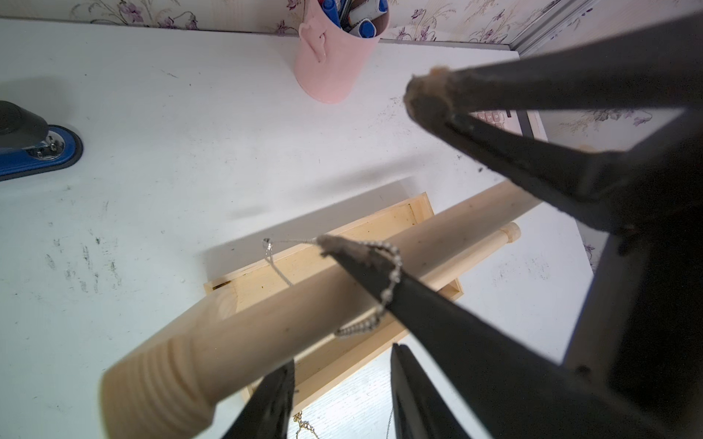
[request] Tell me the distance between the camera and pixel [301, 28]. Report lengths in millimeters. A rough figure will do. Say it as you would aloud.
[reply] two hundred eighty-six millimetres
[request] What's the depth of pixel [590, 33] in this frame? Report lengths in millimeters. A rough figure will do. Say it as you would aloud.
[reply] five hundred twenty-eight millimetres
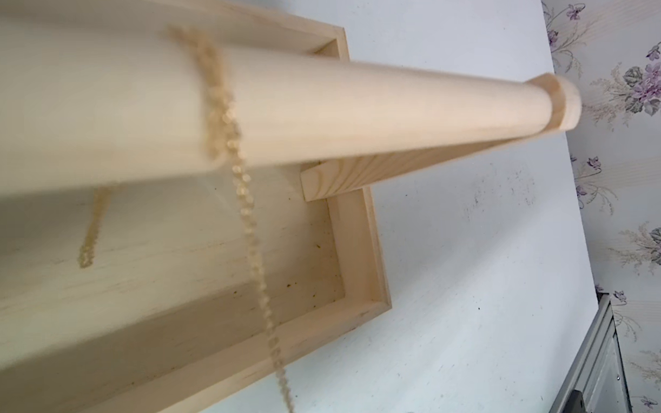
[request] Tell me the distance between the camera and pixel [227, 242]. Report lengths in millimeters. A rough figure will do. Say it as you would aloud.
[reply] one hundred ninety-five millimetres
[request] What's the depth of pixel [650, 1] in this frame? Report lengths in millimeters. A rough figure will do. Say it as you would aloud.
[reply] four hundred twenty-six millimetres
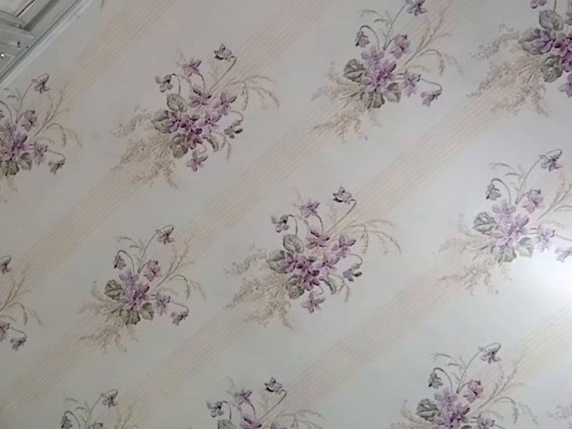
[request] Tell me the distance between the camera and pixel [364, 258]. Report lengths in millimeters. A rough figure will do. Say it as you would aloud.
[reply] seven hundred forty millimetres
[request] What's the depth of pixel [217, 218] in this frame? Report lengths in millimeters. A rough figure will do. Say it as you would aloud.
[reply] seven hundred twenty-one millimetres
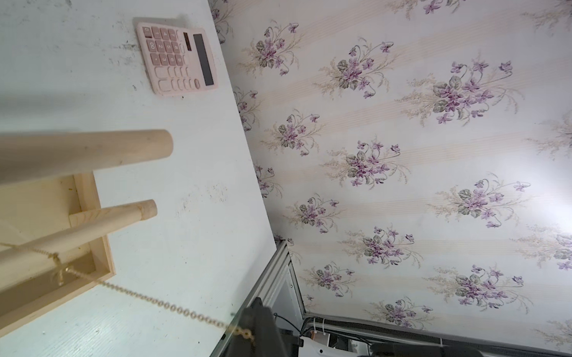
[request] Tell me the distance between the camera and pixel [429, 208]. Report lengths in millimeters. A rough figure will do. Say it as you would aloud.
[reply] six hundred seventy-six millimetres
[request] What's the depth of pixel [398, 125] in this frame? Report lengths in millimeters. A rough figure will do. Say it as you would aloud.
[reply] six hundred thirty-two millimetres
